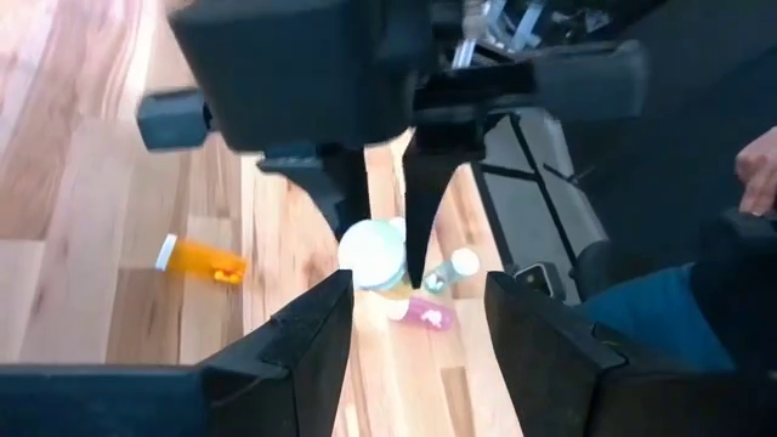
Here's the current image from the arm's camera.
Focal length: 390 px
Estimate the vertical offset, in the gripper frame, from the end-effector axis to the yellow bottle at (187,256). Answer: Move 2.9 in down.
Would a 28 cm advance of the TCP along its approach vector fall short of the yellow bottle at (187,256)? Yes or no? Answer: No
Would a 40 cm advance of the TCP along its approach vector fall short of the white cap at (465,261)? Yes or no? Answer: No
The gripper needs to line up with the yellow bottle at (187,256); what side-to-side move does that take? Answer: It's 6.6 in left.
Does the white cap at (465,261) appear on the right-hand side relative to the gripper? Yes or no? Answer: Yes
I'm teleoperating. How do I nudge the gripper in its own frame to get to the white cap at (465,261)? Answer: It's 2.4 in right, 4.3 in down and 9.6 in forward in the gripper's frame.
